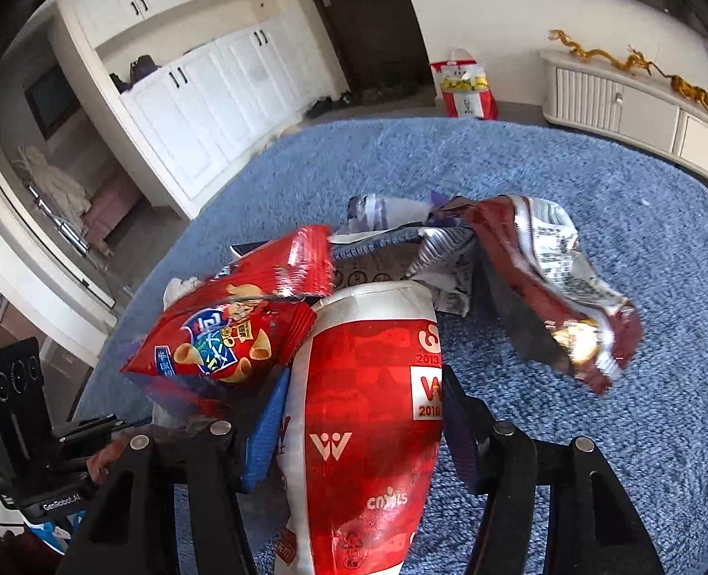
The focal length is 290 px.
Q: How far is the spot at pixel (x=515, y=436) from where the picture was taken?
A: 65 millimetres
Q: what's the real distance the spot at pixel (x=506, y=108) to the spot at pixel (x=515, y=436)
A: 1582 millimetres
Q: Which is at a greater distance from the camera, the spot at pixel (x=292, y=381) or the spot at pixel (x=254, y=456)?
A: the spot at pixel (x=292, y=381)
